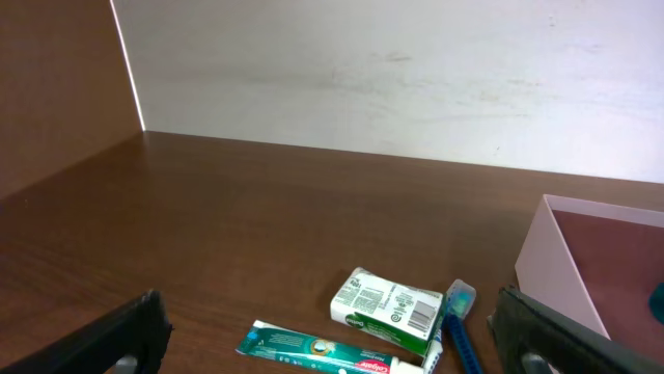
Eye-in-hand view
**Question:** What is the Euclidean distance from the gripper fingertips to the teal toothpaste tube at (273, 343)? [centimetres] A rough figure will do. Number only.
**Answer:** 20

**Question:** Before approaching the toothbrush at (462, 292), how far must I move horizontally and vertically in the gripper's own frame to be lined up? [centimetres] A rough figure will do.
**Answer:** right 12 and down 15

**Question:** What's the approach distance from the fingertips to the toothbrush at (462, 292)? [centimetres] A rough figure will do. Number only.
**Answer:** 17

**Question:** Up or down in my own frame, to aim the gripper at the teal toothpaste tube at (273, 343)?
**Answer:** down

